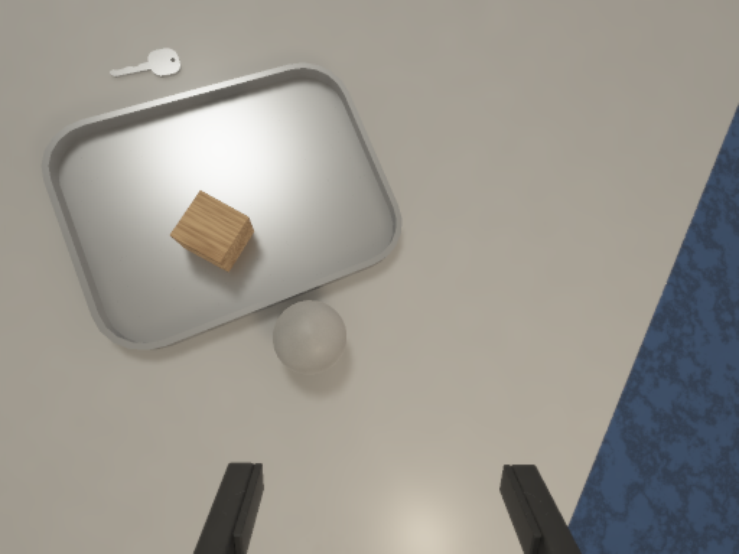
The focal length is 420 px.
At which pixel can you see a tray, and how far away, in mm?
(240, 156), 350 mm

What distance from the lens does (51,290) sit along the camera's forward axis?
313 millimetres

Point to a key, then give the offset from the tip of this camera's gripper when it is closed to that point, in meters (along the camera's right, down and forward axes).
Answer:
[155,64], offset (-0.185, -0.245, 0.213)

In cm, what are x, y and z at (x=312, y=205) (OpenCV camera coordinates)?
(-4.8, -6.1, 35.4)

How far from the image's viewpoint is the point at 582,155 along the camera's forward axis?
0.410 metres

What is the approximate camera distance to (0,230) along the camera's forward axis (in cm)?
31.4

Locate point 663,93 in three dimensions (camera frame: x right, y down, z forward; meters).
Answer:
(0.309, -0.194, 0.440)

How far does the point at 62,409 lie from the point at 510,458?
347mm

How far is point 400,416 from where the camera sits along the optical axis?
340 mm

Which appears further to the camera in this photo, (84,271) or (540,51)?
(540,51)

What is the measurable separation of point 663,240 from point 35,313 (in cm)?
54.8

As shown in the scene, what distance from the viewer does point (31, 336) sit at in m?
0.305

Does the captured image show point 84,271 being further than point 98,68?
No

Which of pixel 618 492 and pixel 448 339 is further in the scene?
pixel 618 492

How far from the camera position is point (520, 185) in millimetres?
393

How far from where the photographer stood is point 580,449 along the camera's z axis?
1.182 feet

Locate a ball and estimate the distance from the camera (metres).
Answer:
[309, 336], 0.284 metres

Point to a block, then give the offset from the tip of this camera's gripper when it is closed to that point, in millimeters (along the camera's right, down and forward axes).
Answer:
(214, 231), offset (-115, -98, 160)

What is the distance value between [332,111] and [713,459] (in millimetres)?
1326

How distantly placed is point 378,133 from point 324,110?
0.172ft

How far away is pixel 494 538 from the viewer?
336 millimetres
